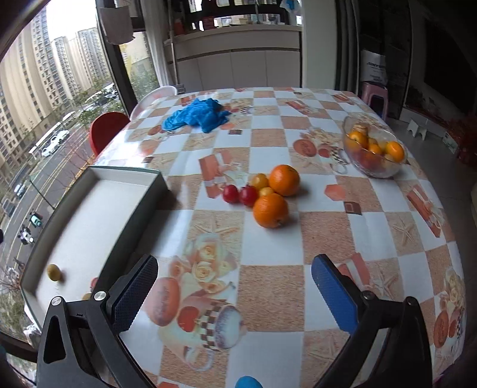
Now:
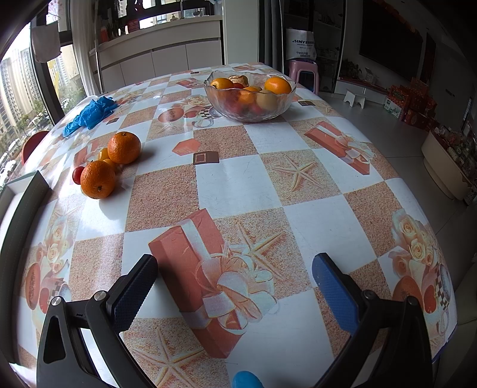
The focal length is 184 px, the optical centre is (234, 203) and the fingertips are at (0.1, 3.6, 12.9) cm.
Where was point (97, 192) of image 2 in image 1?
[274, 224]
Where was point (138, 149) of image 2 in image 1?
[298, 185]
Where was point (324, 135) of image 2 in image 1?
[417, 198]
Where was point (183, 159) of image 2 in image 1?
[337, 205]
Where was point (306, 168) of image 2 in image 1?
[408, 228]
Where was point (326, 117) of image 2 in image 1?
[418, 180]
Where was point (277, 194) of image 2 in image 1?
[395, 247]
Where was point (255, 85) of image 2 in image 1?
[376, 140]
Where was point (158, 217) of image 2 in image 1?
[330, 255]
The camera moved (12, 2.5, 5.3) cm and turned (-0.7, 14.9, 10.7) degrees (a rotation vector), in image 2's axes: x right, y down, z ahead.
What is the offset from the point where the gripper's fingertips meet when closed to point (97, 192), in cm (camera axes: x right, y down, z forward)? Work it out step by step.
Match in image 1: (274, 224)
Lens distortion: too large to triangulate
Depth by eye ≈ 13.2 cm
Right of the camera ≈ -12.4 cm
Down from the camera ≈ -1.0 cm
Offset = (right, down, depth) − fingertips = (-12.4, -1.0, 13.2) − (0.1, 3.6, 12.9) = (-12.5, -4.6, 0.3) cm
Would the fingertips close on that exact spot? no
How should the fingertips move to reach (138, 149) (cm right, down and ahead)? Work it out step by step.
Match in image 1: (298, 185)
Lens distortion: too large to triangulate
Depth by eye ≈ 17.3 cm
Right of the camera ≈ -10.4 cm
Down from the camera ≈ -5.9 cm
Offset = (right, down, depth) − fingertips = (-10.4, -5.9, 17.3) − (0.1, 3.6, 12.9) = (-10.5, -9.5, 4.4) cm
Would the fingertips close on that exact spot? no
